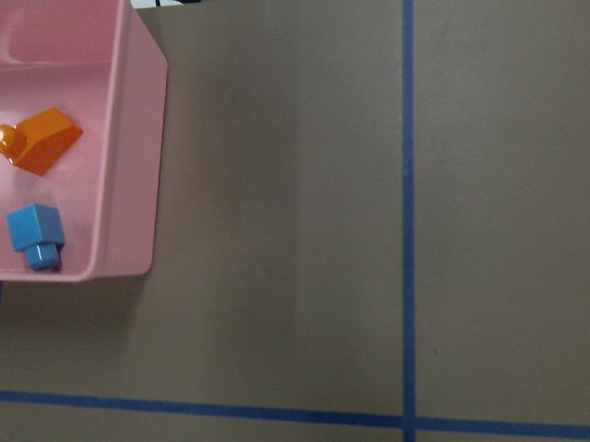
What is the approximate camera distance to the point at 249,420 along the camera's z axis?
1.184ft

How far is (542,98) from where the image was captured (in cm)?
37.1

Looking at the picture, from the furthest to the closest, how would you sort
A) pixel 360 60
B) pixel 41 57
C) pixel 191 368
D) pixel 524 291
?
pixel 41 57, pixel 360 60, pixel 191 368, pixel 524 291

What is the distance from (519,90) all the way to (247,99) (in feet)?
0.809

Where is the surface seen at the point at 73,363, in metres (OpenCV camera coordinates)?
(-0.205, 0.133, 0.392)

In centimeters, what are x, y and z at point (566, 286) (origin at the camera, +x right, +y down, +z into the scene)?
(21.8, 5.4, 34.2)

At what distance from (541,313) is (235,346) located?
10.03 inches

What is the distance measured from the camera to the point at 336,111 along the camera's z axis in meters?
0.397

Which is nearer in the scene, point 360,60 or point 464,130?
point 464,130

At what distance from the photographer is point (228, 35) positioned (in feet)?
1.406

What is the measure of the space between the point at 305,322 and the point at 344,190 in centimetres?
12.2

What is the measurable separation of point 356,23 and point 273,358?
0.321 meters

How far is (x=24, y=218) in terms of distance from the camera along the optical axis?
15.36 inches

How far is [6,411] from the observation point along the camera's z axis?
0.394 metres

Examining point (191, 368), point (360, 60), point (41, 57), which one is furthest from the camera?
point (41, 57)

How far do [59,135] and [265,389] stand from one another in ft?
1.008

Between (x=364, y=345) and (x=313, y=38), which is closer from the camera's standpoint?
(x=364, y=345)

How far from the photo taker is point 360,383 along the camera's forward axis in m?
0.353

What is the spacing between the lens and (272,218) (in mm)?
388

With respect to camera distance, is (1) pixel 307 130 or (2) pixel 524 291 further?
(1) pixel 307 130

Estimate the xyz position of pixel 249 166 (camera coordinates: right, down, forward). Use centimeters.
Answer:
(-4.4, -5.0, 40.0)

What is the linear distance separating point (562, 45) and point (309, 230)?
0.278 m

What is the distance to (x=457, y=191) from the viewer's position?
1.206 feet
